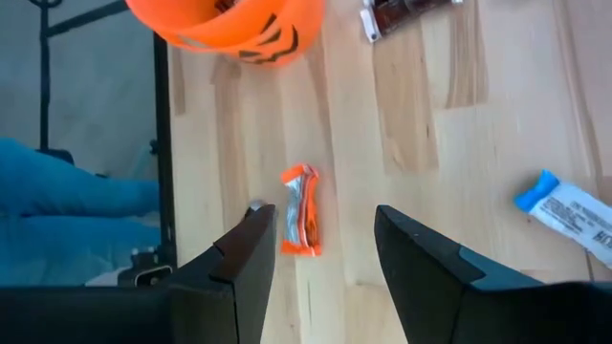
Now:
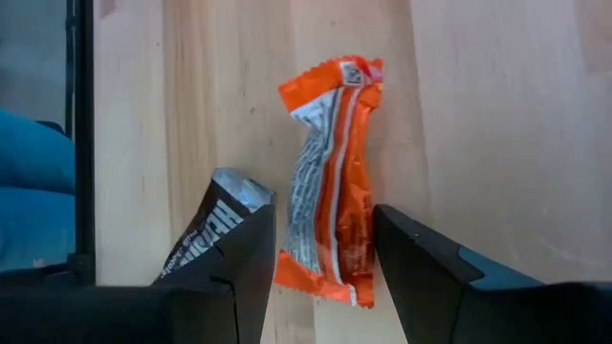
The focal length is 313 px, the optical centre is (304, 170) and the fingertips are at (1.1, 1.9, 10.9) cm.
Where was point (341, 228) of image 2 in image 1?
[307, 226]
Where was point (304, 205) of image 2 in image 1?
[292, 218]
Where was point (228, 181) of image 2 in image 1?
[256, 207]
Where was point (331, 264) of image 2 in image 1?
[303, 239]
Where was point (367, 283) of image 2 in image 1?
[317, 246]
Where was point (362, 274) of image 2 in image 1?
[315, 243]
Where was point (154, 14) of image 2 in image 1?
[211, 120]
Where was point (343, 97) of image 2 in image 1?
[304, 178]
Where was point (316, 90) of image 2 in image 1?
[295, 175]
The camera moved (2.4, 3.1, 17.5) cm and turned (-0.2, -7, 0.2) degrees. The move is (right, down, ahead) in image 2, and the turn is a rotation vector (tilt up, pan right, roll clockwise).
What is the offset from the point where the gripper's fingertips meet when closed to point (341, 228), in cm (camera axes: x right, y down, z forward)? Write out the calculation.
Match in image 1: (307, 226)
Lens distortion: small
Without the rotation = (307, 226) rotated by (0.2, 7, -0.2) degrees = (346, 225)
Shift in x = 346 − 341 = 5 px, too small to triangulate
Estimated depth ≈ 9.6 cm
Right of the camera = (x − centre x) × depth / focal length = (341 − 304) × 9.6 / 313 = 1.1 cm
Down from the camera = (y − centre y) × depth / focal length = (228 − 170) × 9.6 / 313 = 1.8 cm
From the fingertips = (right, down, depth) − fingertips = (1.1, 1.8, 9.6) − (1.1, 1.9, 10.9) = (0.0, -0.1, -1.3) cm
Between the fingers? yes
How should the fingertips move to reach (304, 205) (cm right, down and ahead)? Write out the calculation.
Match in image 1: (292, 218)
Lens distortion: small, but the point shifts too little to triangulate reliably
Estimated depth ≈ 10.1 cm
Right of the camera = (x − centre x) × depth / focal length = (304 − 304) × 10.1 / 313 = 0.0 cm
Down from the camera = (y − centre y) × depth / focal length = (205 − 170) × 10.1 / 313 = 1.1 cm
From the fingertips = (right, down, depth) − fingertips = (0.0, 1.1, 10.1) − (1.1, 1.9, 10.9) = (-1.1, -0.8, -0.8) cm
Between the fingers? yes
